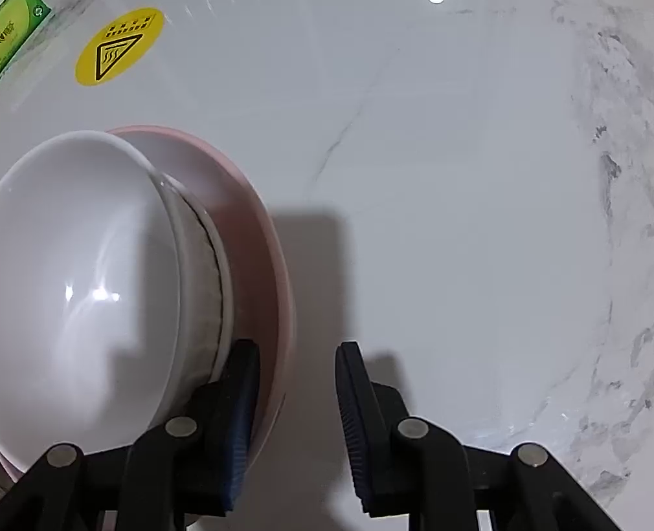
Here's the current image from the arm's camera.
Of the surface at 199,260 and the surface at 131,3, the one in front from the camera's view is the surface at 199,260.
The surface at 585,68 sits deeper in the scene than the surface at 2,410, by 0.091 meters.
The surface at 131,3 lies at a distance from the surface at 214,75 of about 0.185 meters.
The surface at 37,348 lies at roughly 0.131 meters from the camera.
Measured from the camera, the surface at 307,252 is 0.195 meters away.
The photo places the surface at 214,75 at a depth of 0.241 meters.
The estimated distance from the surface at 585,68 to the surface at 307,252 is 0.218 meters.
